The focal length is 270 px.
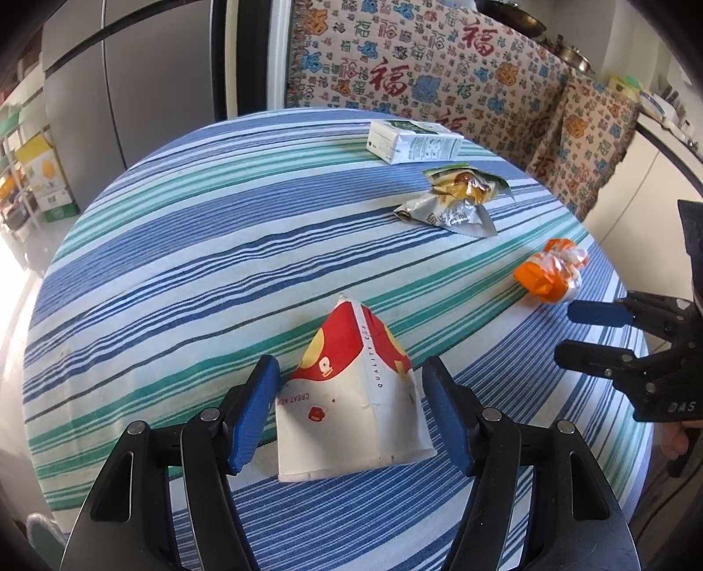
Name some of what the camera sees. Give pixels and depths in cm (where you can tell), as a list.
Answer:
- round table (176, 246): 15.3 cm
- patterned cloth (418, 75): 57.8 cm
- steel refrigerator (132, 88)

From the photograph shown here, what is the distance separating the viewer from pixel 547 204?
287 mm

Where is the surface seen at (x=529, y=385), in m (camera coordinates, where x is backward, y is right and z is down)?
(-0.126, 0.107, 0.058)

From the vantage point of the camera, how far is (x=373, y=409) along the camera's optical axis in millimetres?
86

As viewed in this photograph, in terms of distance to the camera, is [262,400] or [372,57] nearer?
[262,400]

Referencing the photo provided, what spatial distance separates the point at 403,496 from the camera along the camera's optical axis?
0.291 ft

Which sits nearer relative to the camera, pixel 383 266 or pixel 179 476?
pixel 179 476

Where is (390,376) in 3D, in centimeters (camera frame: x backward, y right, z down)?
(-9.8, 1.6, 3.3)

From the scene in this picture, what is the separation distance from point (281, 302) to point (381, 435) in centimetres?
8.6

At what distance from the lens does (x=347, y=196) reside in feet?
0.68

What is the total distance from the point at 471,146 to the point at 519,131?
0.63 m

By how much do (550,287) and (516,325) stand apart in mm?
38

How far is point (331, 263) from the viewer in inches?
6.34

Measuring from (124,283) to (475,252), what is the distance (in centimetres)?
25.0

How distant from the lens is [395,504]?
0.282ft

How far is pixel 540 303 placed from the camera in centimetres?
16.7

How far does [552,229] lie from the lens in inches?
9.60

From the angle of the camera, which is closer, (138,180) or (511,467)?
(511,467)
